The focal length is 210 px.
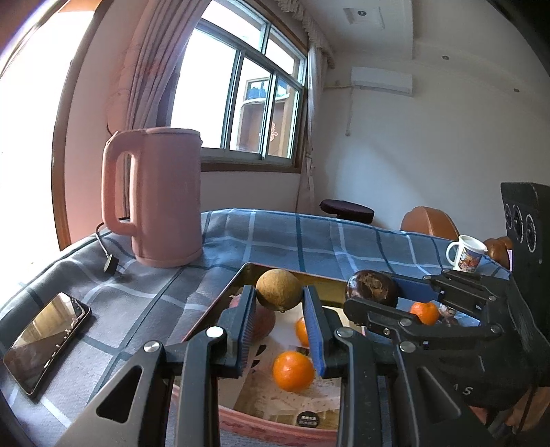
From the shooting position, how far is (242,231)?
1.449 ft

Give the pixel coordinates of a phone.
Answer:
(44,340)

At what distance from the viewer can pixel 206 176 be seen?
126.5 centimetres

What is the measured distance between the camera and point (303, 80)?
6.620 feet

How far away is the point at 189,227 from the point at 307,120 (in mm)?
2361

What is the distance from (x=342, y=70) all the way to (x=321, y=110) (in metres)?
0.70

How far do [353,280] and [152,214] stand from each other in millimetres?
294

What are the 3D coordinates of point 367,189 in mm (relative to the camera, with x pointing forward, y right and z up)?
(2413, 1130, 583)

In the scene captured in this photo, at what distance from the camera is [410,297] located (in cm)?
14.1

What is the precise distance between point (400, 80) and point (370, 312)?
2.81 metres

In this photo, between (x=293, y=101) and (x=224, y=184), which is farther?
(x=293, y=101)

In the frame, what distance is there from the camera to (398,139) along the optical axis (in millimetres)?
2045

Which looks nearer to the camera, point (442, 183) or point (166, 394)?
point (166, 394)

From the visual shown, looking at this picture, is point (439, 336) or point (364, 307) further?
point (364, 307)

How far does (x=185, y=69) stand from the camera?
0.89 m

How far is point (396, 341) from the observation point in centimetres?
9.4

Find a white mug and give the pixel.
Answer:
(465, 252)

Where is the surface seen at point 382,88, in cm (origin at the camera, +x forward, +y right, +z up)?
(191.3, 131.5, 185.6)

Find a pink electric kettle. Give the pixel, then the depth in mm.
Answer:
(154, 196), 280 mm

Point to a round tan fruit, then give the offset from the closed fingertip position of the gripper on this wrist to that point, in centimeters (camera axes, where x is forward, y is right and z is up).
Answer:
(278, 289), offset (-1.9, 0.1, 0.6)

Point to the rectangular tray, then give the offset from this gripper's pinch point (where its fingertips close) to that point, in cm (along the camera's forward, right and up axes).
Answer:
(219, 299), offset (6.6, -5.6, -2.6)

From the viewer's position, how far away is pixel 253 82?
4.792 feet
